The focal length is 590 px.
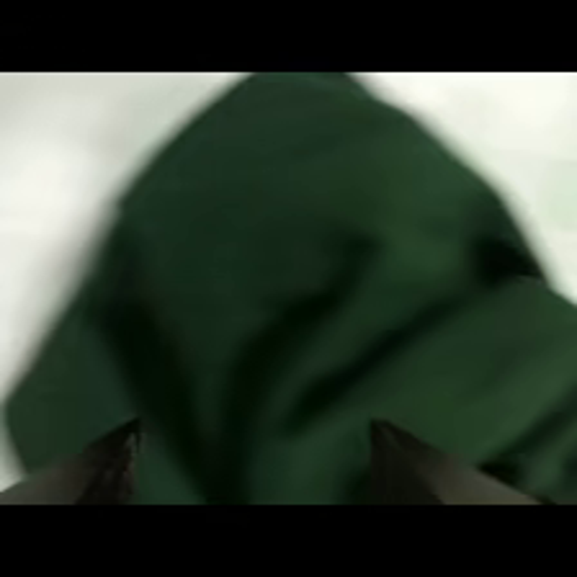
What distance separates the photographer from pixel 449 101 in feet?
1.06

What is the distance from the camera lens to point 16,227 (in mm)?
268

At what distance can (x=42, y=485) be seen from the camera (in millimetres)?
140

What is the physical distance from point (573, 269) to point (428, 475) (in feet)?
0.82

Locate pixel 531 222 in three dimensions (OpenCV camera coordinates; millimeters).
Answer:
(160, -56, 336)

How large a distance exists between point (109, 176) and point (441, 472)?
0.20 m

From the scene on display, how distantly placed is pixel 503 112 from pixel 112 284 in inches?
9.27

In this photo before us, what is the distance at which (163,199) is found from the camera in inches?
11.02

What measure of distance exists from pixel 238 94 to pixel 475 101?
0.14 meters

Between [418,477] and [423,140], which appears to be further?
[423,140]

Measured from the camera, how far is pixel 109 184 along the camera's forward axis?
0.28m

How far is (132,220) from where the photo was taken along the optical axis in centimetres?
27.8

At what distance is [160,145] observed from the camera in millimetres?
282

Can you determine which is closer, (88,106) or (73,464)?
(73,464)

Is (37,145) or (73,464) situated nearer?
(73,464)

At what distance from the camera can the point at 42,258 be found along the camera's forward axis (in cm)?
27.0

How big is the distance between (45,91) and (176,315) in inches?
4.56

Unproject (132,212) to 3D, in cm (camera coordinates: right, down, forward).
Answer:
(-5.5, -5.1, 27.8)

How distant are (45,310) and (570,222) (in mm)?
293

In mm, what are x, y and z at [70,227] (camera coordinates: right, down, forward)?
(-83, -43, 274)

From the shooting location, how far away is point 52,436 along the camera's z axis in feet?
0.89
